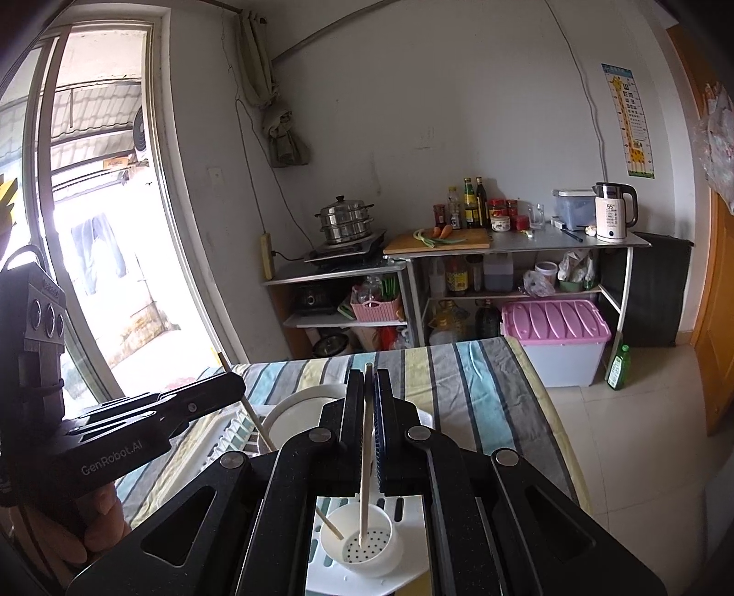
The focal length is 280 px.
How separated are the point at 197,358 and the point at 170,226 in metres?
1.647

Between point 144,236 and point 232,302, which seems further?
point 144,236

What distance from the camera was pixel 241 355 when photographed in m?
1.284

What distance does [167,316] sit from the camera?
2949 millimetres

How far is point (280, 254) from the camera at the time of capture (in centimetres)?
148.1

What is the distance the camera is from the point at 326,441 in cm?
7.4

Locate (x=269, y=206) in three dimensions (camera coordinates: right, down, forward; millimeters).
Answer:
(-515, -546, 1404)

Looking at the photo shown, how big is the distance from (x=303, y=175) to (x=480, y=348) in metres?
1.475

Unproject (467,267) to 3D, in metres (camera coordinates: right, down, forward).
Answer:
(0.525, -0.204, 1.375)

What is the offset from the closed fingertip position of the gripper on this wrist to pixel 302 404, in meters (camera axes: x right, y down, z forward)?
(-0.086, 0.095, 0.232)

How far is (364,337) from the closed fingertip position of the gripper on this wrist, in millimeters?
1501

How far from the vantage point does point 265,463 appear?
2.70 inches

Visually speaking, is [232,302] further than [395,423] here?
Yes

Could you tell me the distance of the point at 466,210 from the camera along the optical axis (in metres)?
1.311

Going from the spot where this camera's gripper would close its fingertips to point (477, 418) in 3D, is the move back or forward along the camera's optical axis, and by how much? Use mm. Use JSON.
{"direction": "forward", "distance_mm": 229}

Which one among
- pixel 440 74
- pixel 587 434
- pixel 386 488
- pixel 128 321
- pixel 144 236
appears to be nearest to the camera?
pixel 386 488

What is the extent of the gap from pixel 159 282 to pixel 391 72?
306.3cm

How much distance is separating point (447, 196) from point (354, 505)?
4.725 ft

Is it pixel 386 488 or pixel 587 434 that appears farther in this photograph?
pixel 587 434

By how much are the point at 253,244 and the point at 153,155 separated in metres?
0.699

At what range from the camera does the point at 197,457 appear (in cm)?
36.6

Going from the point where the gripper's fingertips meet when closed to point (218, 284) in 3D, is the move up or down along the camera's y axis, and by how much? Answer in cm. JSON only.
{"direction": "up", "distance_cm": 13.7}

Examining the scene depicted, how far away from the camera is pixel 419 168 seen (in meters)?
1.346

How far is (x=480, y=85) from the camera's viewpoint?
1.025m

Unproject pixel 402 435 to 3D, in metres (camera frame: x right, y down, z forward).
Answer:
(0.012, 0.039, 0.080)

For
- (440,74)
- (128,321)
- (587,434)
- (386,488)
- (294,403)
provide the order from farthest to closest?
(128,321) > (440,74) > (587,434) > (294,403) > (386,488)
